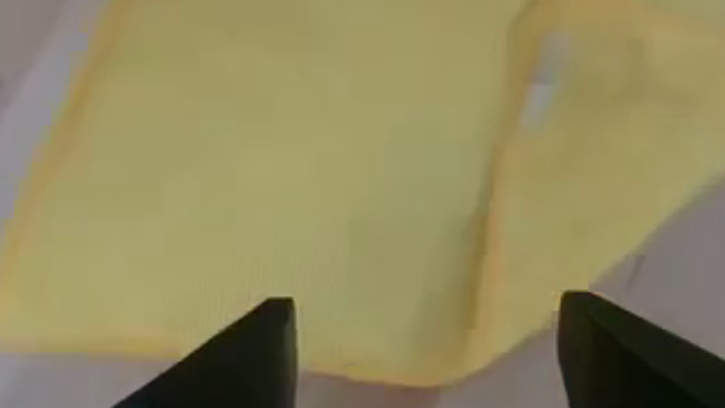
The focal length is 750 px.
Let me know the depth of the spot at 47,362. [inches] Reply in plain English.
Measured from the camera, the spot at 47,362 is 9.7 inches away.
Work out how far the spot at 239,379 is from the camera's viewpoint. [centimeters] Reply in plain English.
From the viewpoint of this photo, the spot at 239,379 is 7.7 centimeters away.
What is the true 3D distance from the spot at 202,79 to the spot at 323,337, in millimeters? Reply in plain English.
The spot at 202,79 and the spot at 323,337 are 97 millimeters apart.
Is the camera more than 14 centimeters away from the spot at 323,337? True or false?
True
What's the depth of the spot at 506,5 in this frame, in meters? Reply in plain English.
The estimated depth of the spot at 506,5 from the camera is 0.271 meters.
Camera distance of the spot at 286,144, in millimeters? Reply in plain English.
Looking through the camera, the spot at 286,144 is about 257 millimeters away.
